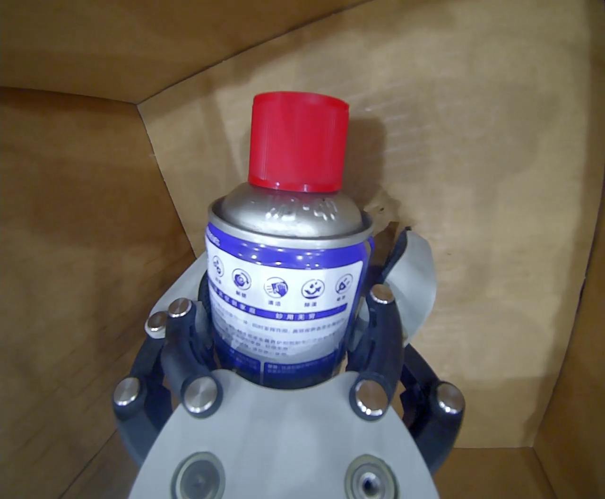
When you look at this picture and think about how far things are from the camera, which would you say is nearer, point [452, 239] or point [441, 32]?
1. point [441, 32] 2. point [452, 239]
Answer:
1. point [441, 32]
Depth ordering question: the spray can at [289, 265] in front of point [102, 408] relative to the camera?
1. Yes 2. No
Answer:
1. Yes
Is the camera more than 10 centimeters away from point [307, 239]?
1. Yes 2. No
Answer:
2. No
